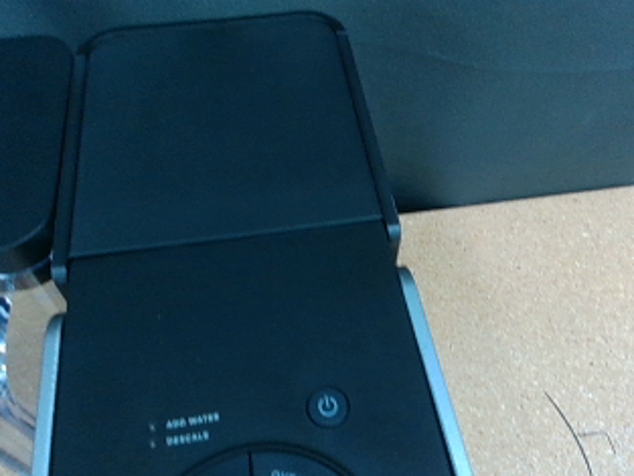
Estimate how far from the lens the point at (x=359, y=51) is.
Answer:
roughly 44.9 centimeters
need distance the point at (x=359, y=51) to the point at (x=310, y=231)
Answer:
roughly 26.8 centimeters
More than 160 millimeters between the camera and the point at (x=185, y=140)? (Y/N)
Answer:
Y
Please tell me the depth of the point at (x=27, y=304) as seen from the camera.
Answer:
roughly 24.3 centimeters
